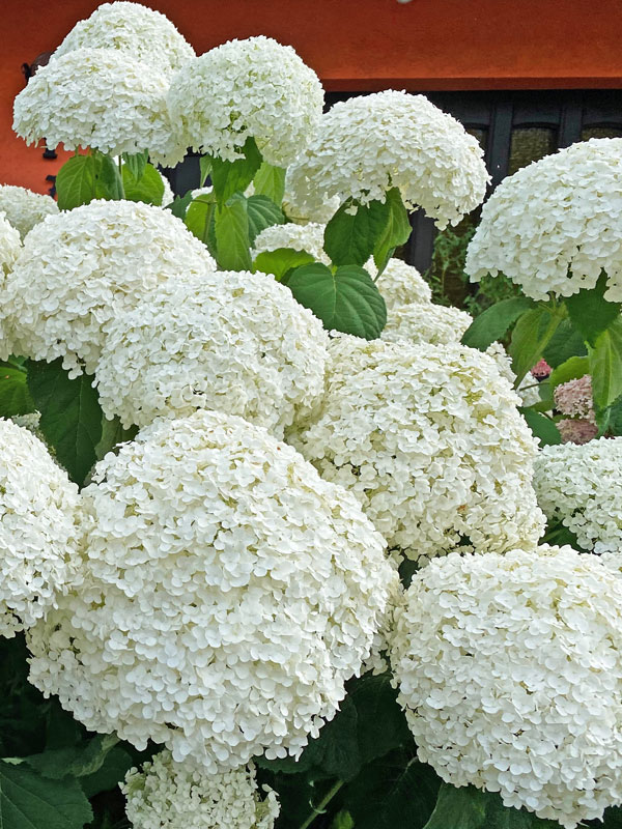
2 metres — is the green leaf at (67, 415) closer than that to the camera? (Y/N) Y
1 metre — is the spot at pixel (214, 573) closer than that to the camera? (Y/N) Y
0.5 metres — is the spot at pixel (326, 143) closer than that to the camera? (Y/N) N
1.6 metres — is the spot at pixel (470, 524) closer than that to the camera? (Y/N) Y
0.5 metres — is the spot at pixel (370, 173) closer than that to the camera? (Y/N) N
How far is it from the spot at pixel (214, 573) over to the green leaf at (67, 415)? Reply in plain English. The real-world distance between the spot at pixel (214, 573) and the green leaf at (67, 415) is approximately 0.257 metres.
